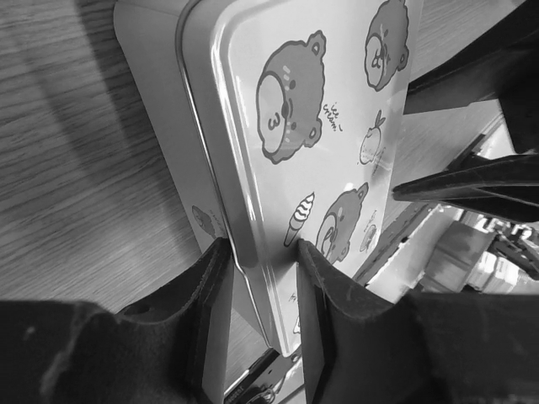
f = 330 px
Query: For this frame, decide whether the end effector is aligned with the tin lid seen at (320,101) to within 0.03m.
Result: Nope
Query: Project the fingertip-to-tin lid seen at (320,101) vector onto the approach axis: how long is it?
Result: Close to 0.021m.
